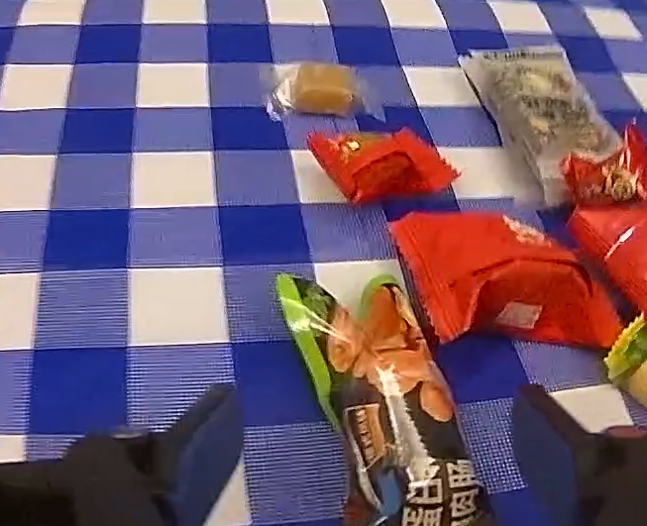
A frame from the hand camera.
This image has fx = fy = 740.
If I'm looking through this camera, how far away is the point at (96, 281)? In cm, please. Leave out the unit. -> 21.3
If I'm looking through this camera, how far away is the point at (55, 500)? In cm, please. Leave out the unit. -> 8.5
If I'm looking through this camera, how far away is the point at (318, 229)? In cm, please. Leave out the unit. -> 23.8
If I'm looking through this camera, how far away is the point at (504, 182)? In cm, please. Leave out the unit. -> 26.4
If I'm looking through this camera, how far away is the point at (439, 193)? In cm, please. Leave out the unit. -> 25.6
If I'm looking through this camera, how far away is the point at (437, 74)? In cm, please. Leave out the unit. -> 30.6
